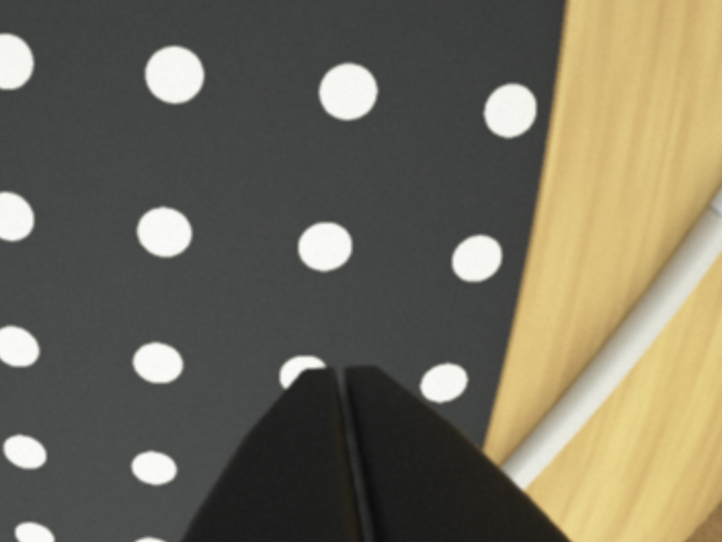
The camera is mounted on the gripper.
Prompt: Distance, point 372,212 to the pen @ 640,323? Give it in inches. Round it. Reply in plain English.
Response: The segment joining point 372,212 and the pen @ 640,323 has a length of 3 inches.

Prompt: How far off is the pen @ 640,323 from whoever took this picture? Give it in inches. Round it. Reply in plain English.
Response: Along the camera's viewing axis, the pen @ 640,323 is 7 inches out.

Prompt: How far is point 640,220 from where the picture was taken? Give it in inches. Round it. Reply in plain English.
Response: The estimated depth of point 640,220 from the camera is 6 inches.

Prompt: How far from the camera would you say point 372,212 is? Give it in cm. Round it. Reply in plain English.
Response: Point 372,212 appears at a camera distance of 16 centimeters.

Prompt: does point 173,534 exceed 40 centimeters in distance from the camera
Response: No.

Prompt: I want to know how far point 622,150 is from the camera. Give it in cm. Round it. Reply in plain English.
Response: Measured from the camera, point 622,150 is 15 centimeters away.

